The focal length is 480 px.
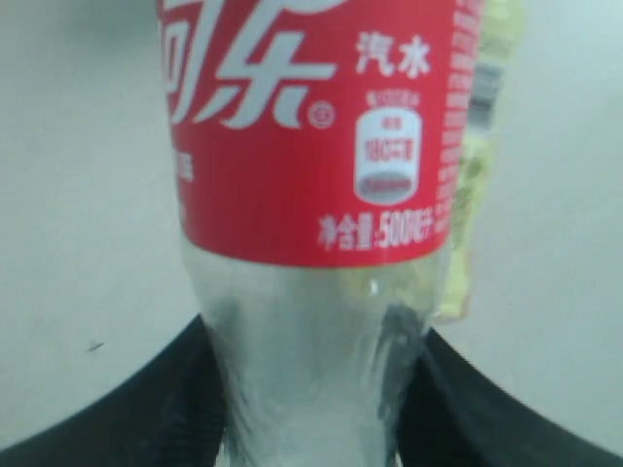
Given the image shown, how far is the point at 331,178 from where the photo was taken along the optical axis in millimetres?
64

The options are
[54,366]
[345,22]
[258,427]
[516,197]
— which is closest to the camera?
[345,22]

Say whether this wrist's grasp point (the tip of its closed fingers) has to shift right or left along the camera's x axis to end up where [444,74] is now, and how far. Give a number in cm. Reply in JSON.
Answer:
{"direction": "right", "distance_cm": 1.7}

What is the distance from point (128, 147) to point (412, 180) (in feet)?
0.771

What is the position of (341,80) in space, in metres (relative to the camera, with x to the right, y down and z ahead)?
(0.004, -0.017, 0.062)

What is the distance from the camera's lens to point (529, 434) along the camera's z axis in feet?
0.218

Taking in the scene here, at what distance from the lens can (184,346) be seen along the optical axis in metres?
0.092

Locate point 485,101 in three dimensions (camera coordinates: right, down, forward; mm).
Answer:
(84, -53, 232)

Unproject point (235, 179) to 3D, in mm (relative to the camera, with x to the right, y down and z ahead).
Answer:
(-10, -5, 67)

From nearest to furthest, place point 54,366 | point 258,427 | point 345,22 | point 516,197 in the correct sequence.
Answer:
point 345,22 < point 258,427 < point 54,366 < point 516,197

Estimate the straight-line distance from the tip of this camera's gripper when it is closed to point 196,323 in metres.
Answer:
0.032

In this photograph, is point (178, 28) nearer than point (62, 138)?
Yes

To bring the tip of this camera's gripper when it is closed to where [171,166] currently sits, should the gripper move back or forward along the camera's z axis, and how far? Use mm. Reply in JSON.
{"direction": "forward", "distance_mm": 153}

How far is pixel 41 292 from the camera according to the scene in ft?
0.863

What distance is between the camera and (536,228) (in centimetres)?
29.8

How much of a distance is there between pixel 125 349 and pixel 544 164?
27.1 centimetres

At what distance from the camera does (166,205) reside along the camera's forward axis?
0.272 meters

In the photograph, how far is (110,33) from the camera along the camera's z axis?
270mm

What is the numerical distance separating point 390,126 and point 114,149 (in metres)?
0.238

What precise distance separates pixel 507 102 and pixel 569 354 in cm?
16.0

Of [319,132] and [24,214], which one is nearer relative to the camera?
[319,132]

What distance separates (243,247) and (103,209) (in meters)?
0.225

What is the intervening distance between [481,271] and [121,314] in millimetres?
212

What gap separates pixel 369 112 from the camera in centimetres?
6.3

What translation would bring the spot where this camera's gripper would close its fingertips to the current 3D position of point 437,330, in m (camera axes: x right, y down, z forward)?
(0.075, 0.039, 0.168)

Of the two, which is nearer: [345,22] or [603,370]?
[345,22]

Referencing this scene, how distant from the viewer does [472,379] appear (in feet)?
0.273
